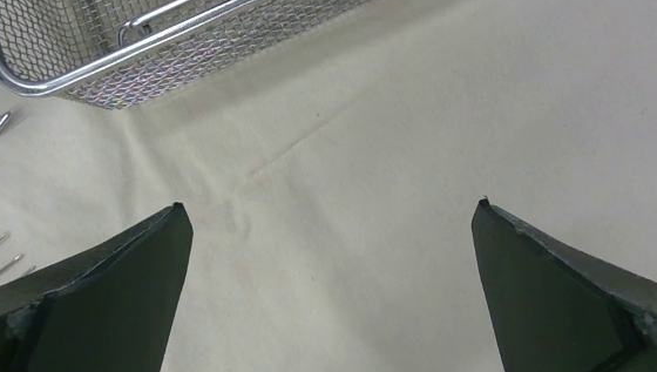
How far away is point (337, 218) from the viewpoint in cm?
26.7

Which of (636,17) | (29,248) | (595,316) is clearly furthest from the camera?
(29,248)

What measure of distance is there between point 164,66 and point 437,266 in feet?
0.553

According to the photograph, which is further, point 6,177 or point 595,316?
point 6,177

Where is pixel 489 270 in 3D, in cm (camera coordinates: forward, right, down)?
(13.4, 4.3, 2.2)

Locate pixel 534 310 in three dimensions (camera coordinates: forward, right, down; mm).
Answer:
(105, 42, 25)

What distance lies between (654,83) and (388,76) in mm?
135

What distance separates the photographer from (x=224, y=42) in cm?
25.2

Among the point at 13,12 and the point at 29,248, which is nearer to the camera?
the point at 13,12

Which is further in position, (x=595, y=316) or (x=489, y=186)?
(x=489, y=186)

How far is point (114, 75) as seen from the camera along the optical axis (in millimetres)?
235

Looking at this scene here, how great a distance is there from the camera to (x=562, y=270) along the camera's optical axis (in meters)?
0.093

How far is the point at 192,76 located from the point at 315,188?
0.092m

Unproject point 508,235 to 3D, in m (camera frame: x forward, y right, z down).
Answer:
(0.120, 0.043, 0.012)

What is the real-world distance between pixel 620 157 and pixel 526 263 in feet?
0.588

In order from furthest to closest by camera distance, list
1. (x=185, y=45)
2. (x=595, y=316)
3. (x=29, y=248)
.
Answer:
(x=29, y=248) > (x=185, y=45) > (x=595, y=316)

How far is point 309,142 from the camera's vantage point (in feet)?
0.898

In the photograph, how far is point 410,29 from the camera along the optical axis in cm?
27.3

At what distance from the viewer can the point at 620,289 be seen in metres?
0.085

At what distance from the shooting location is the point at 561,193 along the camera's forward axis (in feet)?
0.832

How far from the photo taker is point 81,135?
0.293 metres

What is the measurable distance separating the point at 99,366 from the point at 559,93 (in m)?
0.244

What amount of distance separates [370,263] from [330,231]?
0.026 metres
